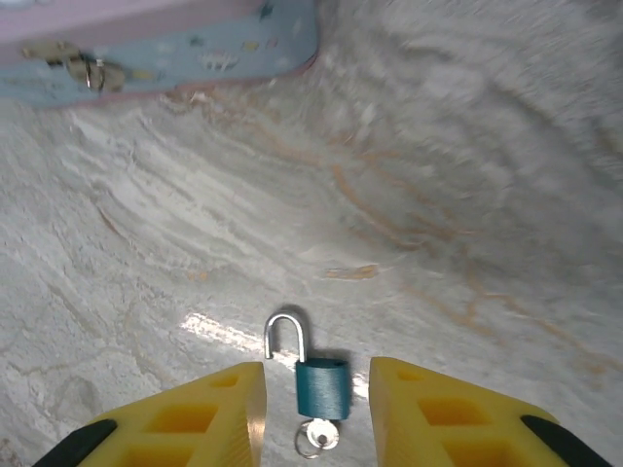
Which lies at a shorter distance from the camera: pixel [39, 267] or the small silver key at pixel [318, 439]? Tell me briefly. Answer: The small silver key at pixel [318, 439] is nearer.
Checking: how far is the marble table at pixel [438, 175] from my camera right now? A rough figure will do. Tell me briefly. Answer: Looks like 16 cm.
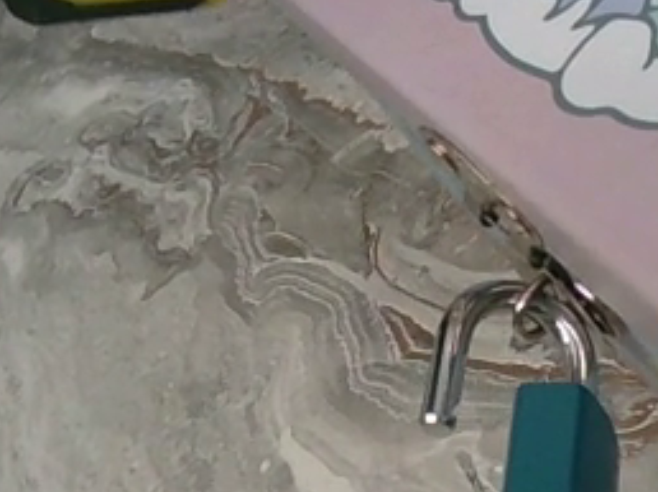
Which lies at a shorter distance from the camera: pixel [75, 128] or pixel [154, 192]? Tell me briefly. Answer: Pixel [154, 192] is nearer.
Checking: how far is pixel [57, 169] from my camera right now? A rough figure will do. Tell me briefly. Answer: Looks like 32 cm.
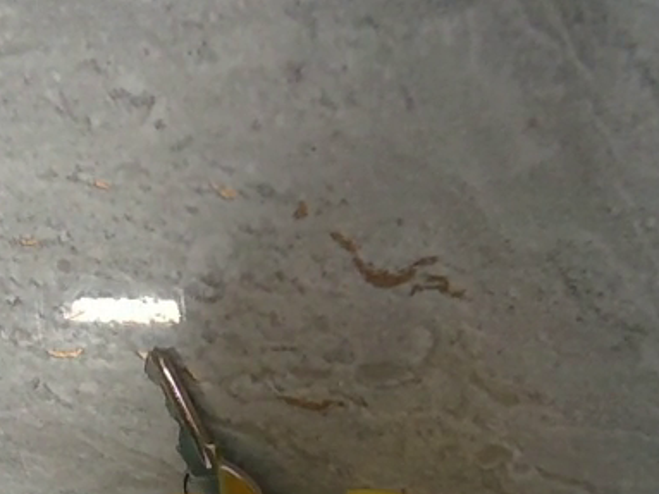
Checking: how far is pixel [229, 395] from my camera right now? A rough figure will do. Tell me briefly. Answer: Looks like 9 cm.
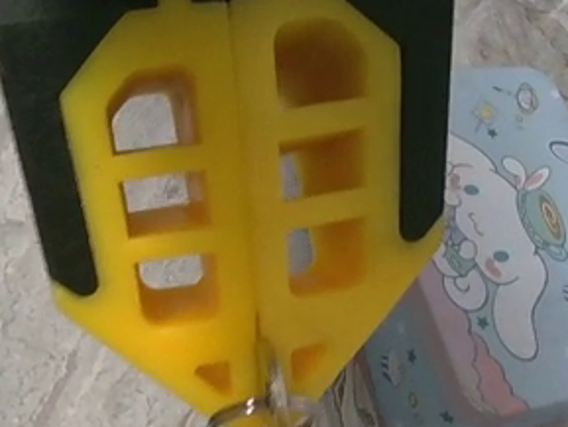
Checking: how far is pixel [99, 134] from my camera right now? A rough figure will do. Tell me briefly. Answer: Looks like 8 cm.
